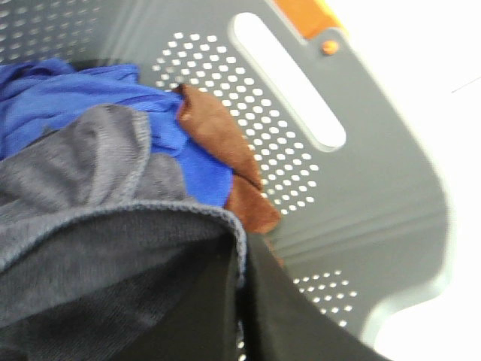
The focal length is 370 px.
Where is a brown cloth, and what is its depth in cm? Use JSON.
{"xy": [226, 143], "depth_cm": 28.5}
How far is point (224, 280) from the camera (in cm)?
8.8
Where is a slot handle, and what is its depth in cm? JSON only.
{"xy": [289, 80], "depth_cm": 26.0}
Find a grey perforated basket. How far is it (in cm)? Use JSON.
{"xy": [361, 195], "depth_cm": 26.3}
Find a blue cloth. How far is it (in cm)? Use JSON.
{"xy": [67, 98], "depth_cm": 25.3}
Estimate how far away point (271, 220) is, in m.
0.31
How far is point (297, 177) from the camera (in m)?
0.29
